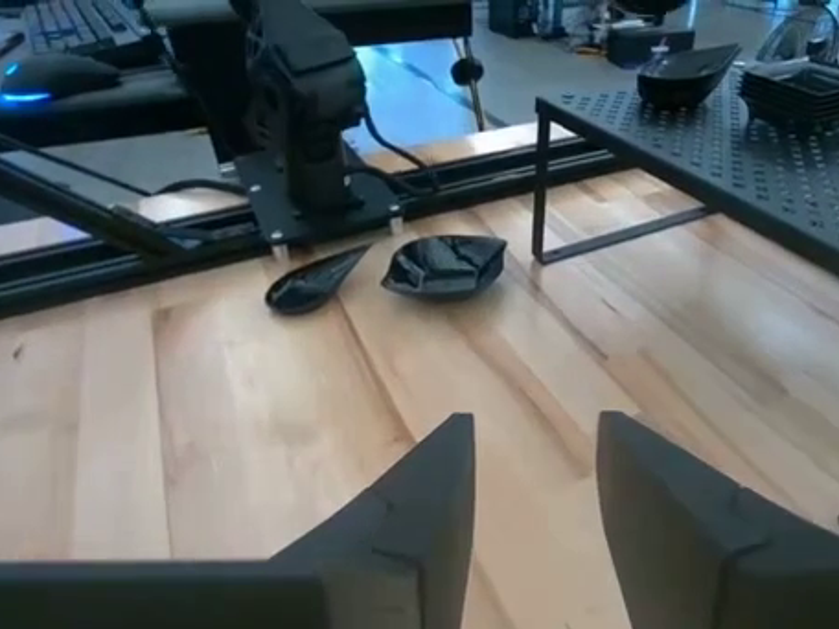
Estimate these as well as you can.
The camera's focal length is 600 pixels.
Tell the distance of the fingers tips to the dark plate at pixel (x=442, y=269). Round it. Write numbers in words.
thirty-six centimetres
